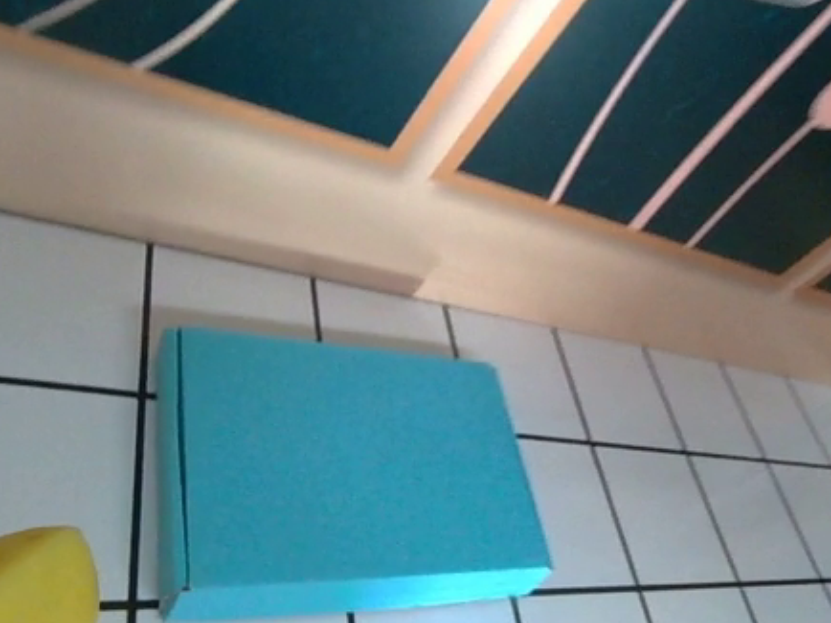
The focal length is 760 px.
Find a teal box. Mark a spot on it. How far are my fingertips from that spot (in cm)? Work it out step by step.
Where the fingertips would meet: pixel (465, 565), depth ≈ 9.4 cm
Teal box: pixel (339, 478), depth ≈ 36.6 cm
Ahead = object depth − fingertip depth = 36.6 − 9.4 = 27.2 cm
Right of the fingertips ≈ -5.7 cm
Down from the fingertips ≈ 5.7 cm
Distance = √(ahead² + right² + down²) = √(27.2² + (-5.7)² + 5.7²) = 28.4 cm
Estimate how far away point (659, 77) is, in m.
0.41
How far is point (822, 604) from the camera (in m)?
0.56
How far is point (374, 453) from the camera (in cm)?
38.6
